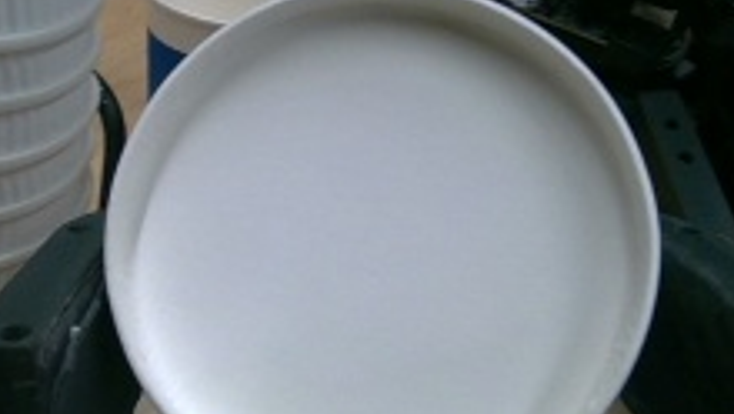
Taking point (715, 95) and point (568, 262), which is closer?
point (568, 262)

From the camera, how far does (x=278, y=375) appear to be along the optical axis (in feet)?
0.254

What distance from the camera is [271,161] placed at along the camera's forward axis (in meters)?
0.081

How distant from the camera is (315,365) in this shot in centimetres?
7.8

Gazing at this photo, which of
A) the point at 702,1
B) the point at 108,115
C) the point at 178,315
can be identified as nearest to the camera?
the point at 178,315

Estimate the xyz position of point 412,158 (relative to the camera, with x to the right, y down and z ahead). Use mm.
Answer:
(5, -5, 82)

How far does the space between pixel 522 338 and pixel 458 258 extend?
0.011 meters

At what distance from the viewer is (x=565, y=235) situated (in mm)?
81

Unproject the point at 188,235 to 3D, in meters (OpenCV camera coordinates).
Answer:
(-0.020, 0.003, 0.080)

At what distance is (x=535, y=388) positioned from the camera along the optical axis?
0.258 feet

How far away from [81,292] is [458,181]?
0.043 metres

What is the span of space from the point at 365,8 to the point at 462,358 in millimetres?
39

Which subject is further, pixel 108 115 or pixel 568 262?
pixel 108 115

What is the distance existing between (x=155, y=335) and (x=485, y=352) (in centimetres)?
3.6

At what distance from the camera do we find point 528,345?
0.261ft

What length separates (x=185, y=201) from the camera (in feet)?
0.263

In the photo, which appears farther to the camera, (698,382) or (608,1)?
(608,1)

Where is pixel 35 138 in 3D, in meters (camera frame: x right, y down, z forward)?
(-0.078, -0.016, 0.163)

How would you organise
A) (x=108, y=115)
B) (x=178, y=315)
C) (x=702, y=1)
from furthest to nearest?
(x=108, y=115)
(x=702, y=1)
(x=178, y=315)

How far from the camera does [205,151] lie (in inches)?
3.17

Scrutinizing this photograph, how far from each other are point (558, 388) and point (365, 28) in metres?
0.044

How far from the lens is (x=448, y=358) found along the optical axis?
0.258 ft
